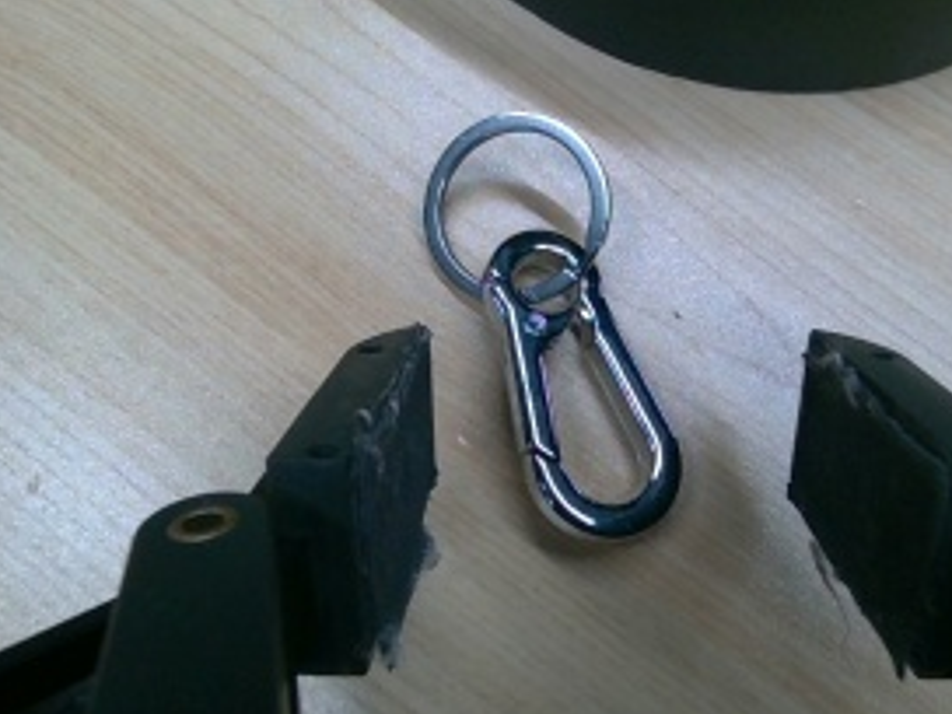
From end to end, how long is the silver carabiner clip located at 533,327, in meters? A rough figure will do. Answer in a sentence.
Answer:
The true length of the silver carabiner clip located at 533,327, not its pixel size, is 0.05 meters.
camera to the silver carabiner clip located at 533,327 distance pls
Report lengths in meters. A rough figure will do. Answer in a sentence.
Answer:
Measured from the camera, the silver carabiner clip located at 533,327 is 0.11 meters away.
